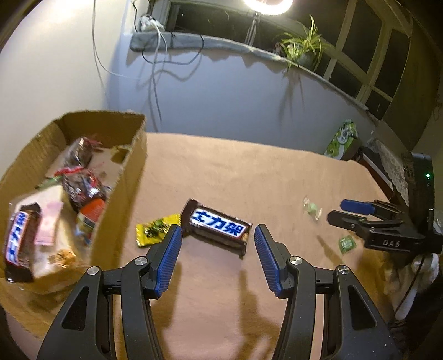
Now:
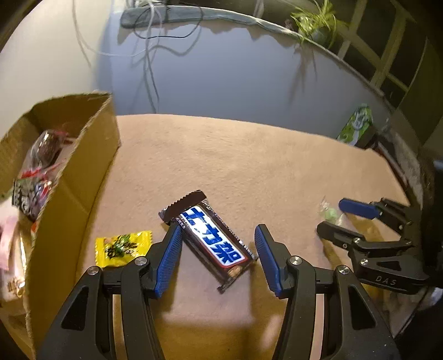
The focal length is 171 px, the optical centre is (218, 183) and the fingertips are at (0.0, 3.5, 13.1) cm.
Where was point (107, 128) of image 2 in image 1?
[143, 142]
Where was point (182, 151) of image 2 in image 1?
[197, 163]
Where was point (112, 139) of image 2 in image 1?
[144, 151]
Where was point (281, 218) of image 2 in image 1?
[272, 209]
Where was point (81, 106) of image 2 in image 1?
[116, 121]
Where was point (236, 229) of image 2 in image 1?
[241, 216]
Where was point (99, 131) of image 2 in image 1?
[140, 143]
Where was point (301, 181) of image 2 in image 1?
[287, 185]
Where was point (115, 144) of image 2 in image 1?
[144, 155]
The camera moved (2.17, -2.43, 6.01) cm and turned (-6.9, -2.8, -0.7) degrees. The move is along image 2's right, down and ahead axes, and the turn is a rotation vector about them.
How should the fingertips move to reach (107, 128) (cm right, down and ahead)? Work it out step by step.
In image 1: (143, 142)
Lens distortion: too large to triangulate
Estimated depth ≈ 13.1 cm
Right of the camera ≈ -10.5 cm
Down from the camera ≈ -5.2 cm
Offset = (right, down, depth) - fingertips = (-10.5, -5.2, 13.1) - (0.0, 3.5, 13.1) = (-10.5, -8.7, 0.0) cm
If I closed now, would that point be between the fingertips? no
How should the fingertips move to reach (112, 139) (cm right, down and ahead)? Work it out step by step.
In image 1: (144, 151)
Lens distortion: too large to triangulate
Estimated depth ≈ 14.7 cm
Right of the camera ≈ -10.9 cm
Down from the camera ≈ -4.5 cm
Offset = (right, down, depth) - fingertips = (-10.9, -4.5, 14.7) - (0.0, 3.5, 13.1) = (-10.9, -8.0, 1.6) cm
If I closed now, would that point be between the fingertips? no
